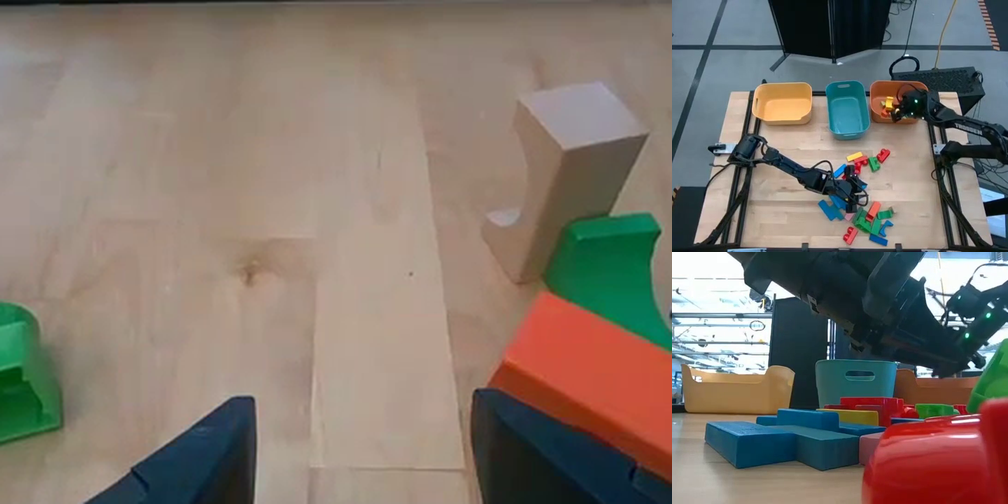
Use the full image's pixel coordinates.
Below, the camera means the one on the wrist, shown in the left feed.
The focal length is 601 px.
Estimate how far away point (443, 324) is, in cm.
21.1
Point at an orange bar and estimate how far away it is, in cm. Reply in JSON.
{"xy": [628, 388], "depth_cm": 14.9}
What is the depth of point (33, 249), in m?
0.241
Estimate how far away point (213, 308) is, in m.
0.218
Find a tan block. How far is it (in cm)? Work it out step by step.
Pixel: (571, 164)
Edges: (505, 273), (601, 83)
Size in the image = sqrt((601 - 505)**2 + (273 - 83)**2) = 213 px
Real size ~ 6.9 cm
Distance = focal length * real size / size in the image = 601 * 6.9 / 213 = 19.5 cm
